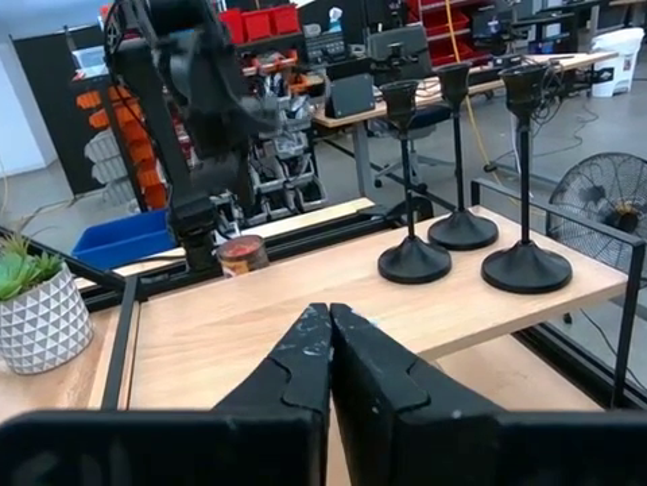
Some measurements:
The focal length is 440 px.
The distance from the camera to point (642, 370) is 157 centimeters.
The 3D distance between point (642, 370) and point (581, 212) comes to 64 centimeters.
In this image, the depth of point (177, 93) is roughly 49 centimeters.
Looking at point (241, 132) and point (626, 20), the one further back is point (626, 20).
